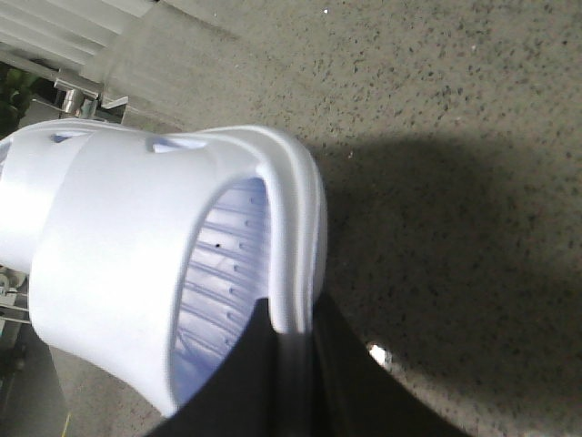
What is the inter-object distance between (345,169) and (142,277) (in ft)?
0.551

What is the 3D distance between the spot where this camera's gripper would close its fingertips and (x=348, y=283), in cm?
12.6

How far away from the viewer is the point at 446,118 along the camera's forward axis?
0.220 meters

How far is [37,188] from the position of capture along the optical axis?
162mm

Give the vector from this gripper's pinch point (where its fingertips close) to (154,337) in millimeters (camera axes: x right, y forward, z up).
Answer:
(-39, 4, -3)

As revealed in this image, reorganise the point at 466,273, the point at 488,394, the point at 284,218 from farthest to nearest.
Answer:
the point at 466,273, the point at 488,394, the point at 284,218

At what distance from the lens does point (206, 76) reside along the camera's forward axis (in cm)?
50.9

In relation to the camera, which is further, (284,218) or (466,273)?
(466,273)

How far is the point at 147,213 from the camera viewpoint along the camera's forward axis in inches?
5.12

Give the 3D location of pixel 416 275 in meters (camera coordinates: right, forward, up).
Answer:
(0.057, 0.208, -0.031)

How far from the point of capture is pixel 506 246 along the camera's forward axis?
17.9 centimetres

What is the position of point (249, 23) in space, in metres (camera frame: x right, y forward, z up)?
(-0.045, 0.452, 0.188)

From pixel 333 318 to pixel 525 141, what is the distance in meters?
0.133

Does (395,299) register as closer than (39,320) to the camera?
No

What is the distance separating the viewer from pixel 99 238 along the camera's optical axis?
0.445 feet

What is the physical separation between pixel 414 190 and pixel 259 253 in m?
0.105

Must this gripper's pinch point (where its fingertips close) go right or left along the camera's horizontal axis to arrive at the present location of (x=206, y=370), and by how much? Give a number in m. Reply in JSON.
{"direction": "left", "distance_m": 0.029}

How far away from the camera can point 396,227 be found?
226mm

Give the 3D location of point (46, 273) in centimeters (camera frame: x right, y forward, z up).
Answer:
(-7.7, 13.9, -2.0)

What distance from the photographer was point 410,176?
0.228 m

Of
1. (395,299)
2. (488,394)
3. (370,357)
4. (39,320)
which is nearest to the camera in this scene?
(370,357)

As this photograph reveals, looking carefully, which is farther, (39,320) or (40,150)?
(40,150)

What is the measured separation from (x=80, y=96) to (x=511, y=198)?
1.029 meters

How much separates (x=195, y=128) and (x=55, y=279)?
0.372 m

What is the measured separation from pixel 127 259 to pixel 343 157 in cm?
17.2

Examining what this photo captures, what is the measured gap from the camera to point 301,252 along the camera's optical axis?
103mm

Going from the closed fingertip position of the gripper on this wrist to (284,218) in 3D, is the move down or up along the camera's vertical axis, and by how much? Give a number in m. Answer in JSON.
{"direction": "up", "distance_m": 0.030}
